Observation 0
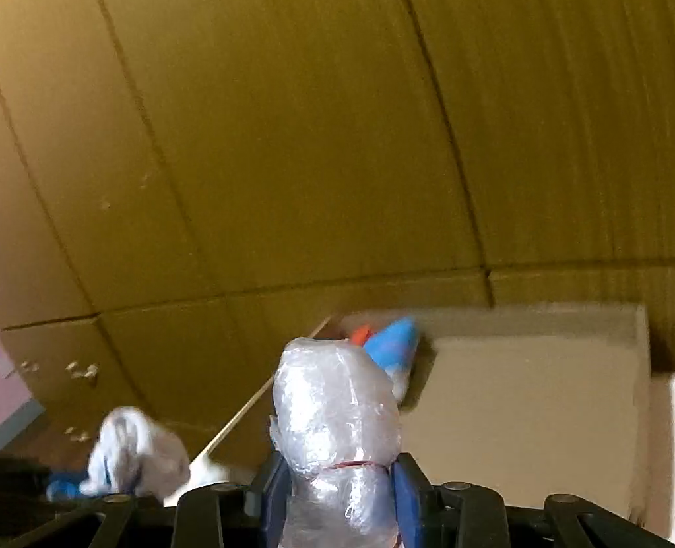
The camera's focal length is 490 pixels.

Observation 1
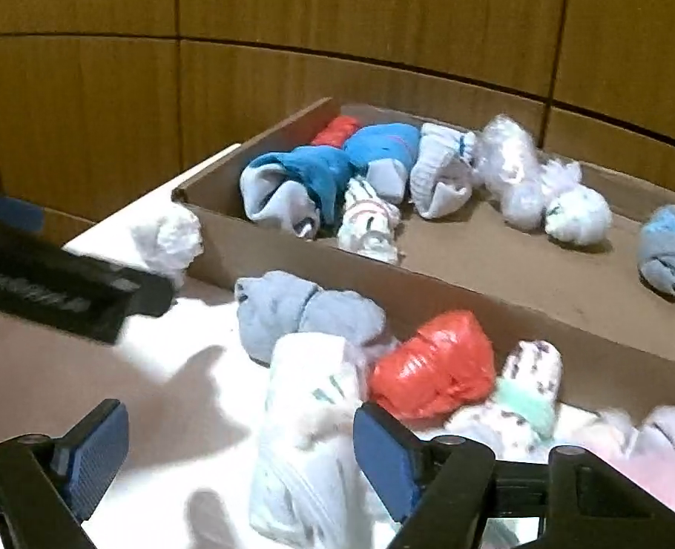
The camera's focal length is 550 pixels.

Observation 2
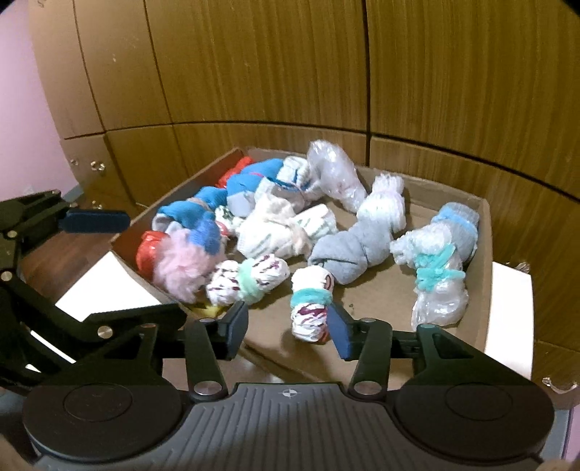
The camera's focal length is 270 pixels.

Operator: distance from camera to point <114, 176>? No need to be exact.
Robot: Looks like 66 centimeters.
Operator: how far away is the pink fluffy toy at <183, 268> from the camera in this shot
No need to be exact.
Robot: Maybe 20 centimeters.
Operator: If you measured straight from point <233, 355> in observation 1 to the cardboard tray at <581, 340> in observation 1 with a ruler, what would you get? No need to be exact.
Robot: Estimated: 15 centimeters.
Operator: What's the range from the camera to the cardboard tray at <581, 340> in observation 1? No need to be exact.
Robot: It's about 22 centimeters away.
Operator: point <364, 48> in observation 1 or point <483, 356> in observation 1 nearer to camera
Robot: point <483, 356> in observation 1
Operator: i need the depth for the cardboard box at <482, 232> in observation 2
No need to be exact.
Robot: It's 19 centimeters away.
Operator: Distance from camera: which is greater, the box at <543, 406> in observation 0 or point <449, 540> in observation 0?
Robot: The box at <543, 406> in observation 0 is further away.
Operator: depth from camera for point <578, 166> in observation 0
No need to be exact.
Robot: Approximately 36 centimeters.
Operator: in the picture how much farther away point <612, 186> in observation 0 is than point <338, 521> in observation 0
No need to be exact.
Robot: Just about 24 centimeters.
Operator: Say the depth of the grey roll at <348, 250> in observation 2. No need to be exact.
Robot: Looks like 20 centimeters.
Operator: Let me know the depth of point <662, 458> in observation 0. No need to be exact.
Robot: Close to 24 centimeters.
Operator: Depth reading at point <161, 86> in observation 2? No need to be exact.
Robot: Roughly 35 centimeters from the viewpoint.
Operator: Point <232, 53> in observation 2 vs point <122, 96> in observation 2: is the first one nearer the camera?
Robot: Yep
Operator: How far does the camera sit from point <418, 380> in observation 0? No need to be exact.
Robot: It's roughly 41 centimeters from the lens.
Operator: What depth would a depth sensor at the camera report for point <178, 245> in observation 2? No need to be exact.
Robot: Point <178, 245> in observation 2 sits about 21 centimeters away.
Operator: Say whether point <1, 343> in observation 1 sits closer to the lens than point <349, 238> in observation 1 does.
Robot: Yep
